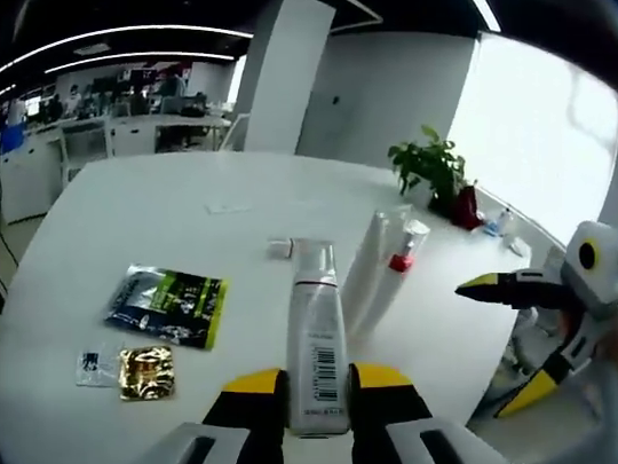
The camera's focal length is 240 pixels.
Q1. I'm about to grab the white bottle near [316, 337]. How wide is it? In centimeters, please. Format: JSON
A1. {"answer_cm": 2.6}

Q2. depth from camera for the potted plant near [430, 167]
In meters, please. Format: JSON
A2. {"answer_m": 0.883}

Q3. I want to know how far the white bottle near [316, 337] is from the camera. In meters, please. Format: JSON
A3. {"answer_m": 0.108}

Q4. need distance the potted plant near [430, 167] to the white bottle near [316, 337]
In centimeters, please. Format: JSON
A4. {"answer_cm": 99.8}

